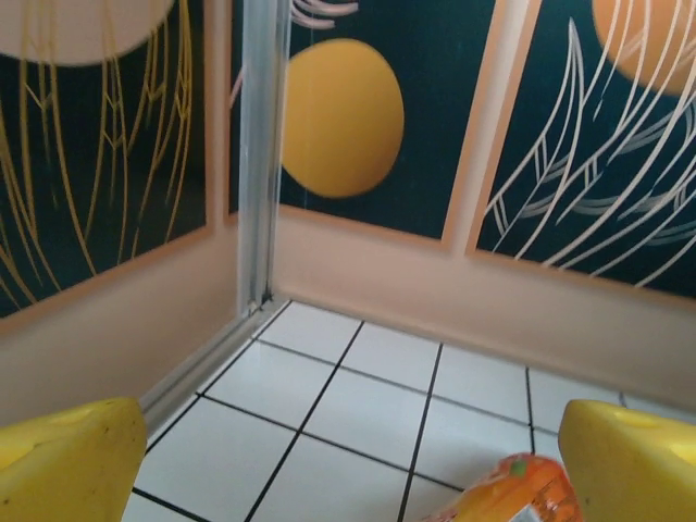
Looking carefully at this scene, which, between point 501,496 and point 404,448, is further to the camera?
point 404,448

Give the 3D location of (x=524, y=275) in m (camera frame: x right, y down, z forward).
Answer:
(0.210, 0.014, 0.503)

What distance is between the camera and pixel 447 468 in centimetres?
35.5

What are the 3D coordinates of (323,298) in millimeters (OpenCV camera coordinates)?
(-31, 48, 596)

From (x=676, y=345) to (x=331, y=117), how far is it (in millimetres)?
470

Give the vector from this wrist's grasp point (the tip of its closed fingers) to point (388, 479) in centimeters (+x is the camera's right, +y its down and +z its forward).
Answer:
(3.3, 13.7, 24.6)

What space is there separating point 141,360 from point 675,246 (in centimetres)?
55.5

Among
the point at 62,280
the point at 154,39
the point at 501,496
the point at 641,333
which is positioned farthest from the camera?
the point at 641,333

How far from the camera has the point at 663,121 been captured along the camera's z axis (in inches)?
16.07

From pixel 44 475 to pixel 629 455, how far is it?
94 millimetres

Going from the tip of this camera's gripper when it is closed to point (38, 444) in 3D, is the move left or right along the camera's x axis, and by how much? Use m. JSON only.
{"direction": "left", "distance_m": 0.052}

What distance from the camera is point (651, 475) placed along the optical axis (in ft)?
0.220

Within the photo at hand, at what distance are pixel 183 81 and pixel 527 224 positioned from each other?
1.272ft

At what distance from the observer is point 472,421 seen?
1.342 feet

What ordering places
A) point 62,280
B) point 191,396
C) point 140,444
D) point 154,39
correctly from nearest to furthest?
1. point 140,444
2. point 62,280
3. point 154,39
4. point 191,396

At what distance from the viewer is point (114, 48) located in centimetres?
32.1

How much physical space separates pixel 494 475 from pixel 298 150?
411 mm

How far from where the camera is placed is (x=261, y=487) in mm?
319

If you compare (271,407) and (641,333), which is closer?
(271,407)

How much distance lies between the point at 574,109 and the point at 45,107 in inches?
17.96

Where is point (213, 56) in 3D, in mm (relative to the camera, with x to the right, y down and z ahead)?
(-133, -209, 430)

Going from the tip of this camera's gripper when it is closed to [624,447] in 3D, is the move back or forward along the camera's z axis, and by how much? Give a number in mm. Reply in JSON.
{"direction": "back", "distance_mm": 21}

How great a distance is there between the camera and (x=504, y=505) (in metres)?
0.262

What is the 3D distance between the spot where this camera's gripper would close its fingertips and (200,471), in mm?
285

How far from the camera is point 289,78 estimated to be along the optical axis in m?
0.509

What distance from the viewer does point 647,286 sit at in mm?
465
